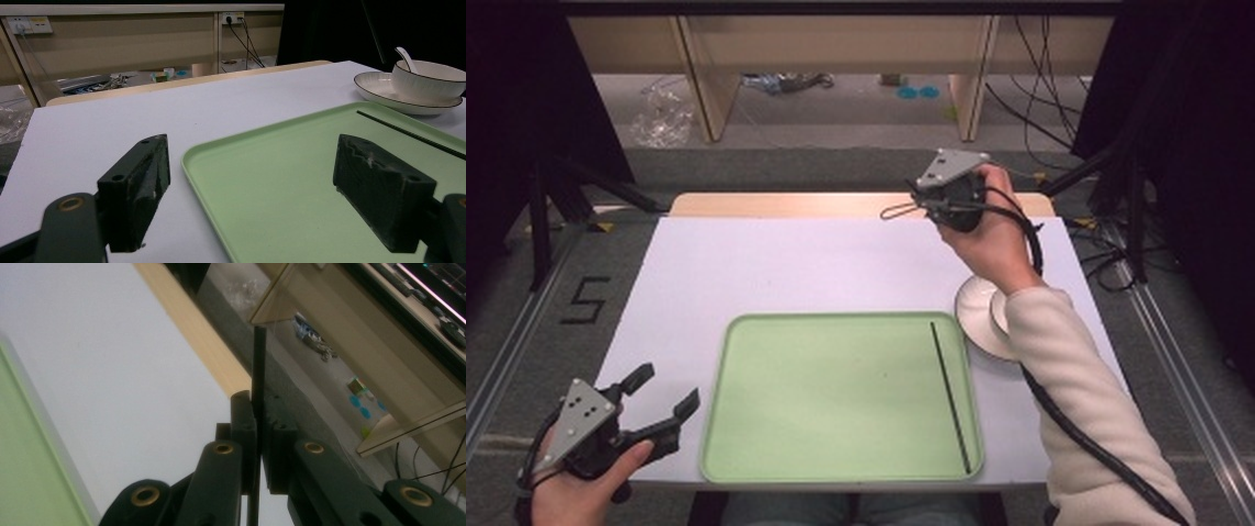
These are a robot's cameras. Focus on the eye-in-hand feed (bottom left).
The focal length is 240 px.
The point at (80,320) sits 13.8 inches from the camera.
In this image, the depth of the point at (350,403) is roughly 65.2 inches.
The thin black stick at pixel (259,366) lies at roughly 3.7 inches from the camera.
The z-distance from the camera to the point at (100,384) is 12.1 inches.
